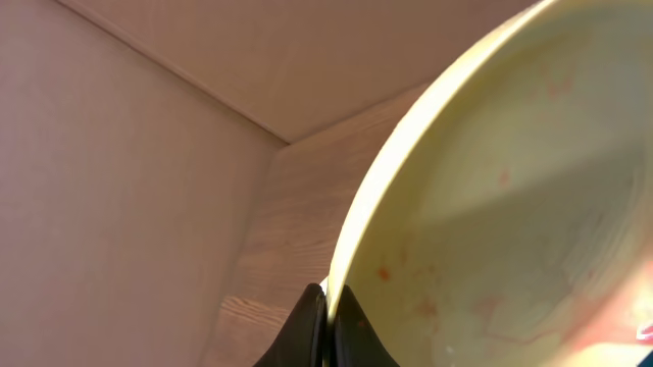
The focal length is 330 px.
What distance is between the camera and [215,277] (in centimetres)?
75.9

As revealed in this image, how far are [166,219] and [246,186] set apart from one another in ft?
0.66

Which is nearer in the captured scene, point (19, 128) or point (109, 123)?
point (19, 128)

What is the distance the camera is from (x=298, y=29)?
494 millimetres

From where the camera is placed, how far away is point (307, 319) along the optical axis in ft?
0.23

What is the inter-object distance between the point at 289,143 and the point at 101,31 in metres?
0.46

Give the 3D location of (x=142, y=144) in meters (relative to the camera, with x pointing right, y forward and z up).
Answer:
(-0.393, 0.696, 0.086)

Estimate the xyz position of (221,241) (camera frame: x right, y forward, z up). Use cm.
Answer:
(-25.0, 77.6, -13.2)

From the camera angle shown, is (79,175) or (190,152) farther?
(190,152)

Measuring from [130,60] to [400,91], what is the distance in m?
0.57

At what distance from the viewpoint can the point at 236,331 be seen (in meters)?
0.64

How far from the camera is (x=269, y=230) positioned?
2.353 ft

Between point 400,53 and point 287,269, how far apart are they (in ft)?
1.33

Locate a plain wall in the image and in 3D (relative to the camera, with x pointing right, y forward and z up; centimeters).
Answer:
(123, 184), at (-41.5, 66.8, 0.2)

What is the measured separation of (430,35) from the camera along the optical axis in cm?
44.2

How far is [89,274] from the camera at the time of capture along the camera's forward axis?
618mm

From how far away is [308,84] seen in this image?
60.7 cm
